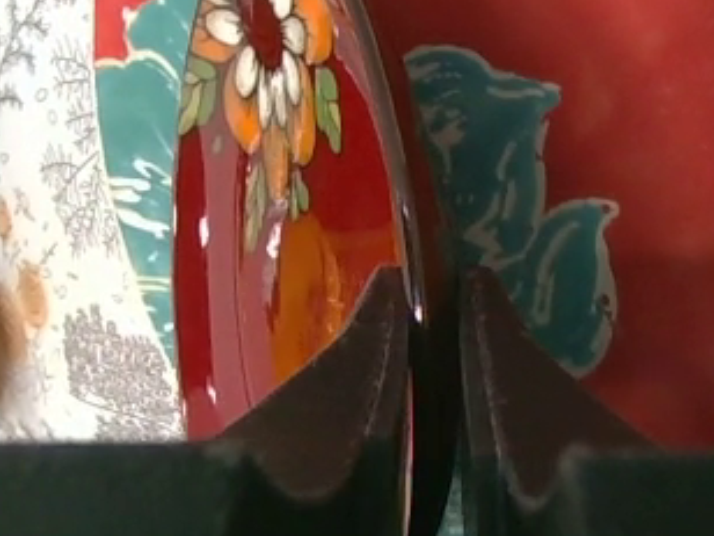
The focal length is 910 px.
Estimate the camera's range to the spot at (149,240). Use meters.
About 0.269 m.
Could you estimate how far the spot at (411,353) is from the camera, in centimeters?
About 12.0 cm.
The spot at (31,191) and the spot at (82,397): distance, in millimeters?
About 88 mm.
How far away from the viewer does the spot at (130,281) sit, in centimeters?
About 33.9 cm.
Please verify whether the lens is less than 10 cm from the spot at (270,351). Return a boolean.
False
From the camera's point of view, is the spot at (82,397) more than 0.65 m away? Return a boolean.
False
